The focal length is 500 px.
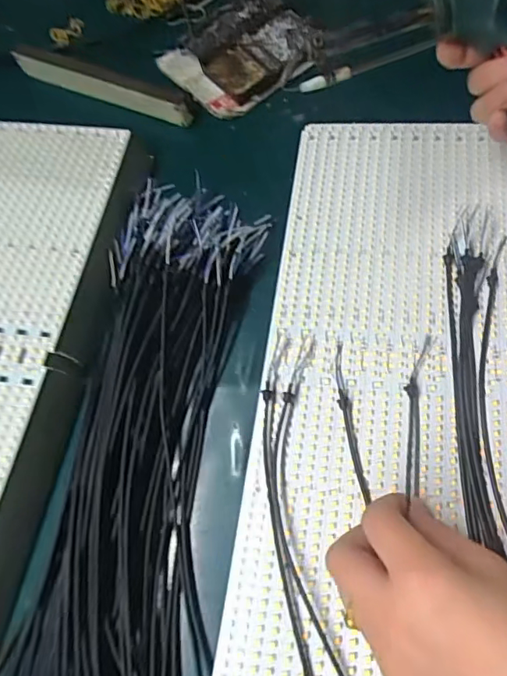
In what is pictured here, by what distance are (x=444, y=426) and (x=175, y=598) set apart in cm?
20.4

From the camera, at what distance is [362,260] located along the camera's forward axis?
14.81 inches

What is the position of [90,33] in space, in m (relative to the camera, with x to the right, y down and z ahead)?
(-0.172, -0.329, 0.569)

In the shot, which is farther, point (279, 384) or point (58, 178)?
point (58, 178)

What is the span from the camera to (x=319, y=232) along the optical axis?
396 millimetres

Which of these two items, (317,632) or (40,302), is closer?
(317,632)

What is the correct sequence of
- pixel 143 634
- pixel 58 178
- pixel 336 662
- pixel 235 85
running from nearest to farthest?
pixel 336 662
pixel 143 634
pixel 58 178
pixel 235 85

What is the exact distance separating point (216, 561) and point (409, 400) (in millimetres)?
166

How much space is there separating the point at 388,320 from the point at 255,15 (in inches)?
14.26

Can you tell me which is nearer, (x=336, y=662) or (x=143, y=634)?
(x=336, y=662)

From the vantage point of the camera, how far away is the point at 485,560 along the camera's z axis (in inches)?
9.12

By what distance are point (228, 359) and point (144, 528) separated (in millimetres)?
130

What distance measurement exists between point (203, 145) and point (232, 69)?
86 millimetres

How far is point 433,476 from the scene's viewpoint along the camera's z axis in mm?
303

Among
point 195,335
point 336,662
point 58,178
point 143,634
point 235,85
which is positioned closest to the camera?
point 336,662

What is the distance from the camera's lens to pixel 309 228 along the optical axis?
0.399 meters

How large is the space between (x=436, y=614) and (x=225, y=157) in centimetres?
40.0

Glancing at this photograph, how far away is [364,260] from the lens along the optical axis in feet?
1.233

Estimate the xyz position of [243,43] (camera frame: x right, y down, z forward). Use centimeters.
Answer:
(-0.7, -29.6, 50.7)

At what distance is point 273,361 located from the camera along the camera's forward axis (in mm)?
361

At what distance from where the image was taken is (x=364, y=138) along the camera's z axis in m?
0.423

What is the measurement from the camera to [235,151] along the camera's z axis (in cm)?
47.0

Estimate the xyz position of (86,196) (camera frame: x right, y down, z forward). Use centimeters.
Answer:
(-13.3, -11.6, 43.2)
